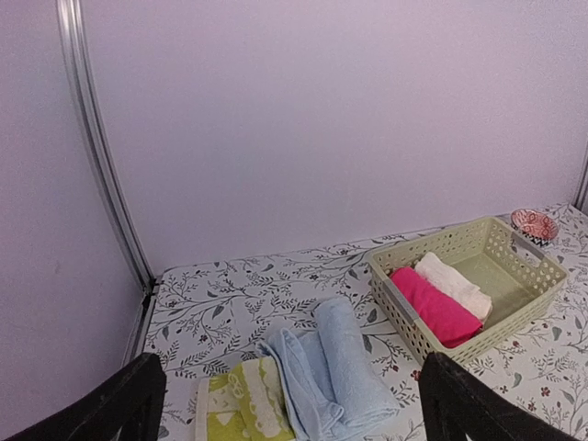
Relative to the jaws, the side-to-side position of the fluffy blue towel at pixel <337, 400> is 0.052 m right.
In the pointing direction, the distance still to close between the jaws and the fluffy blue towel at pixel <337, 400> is 0.131 m.
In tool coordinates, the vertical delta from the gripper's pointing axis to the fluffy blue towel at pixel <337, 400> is 0.238 m down.
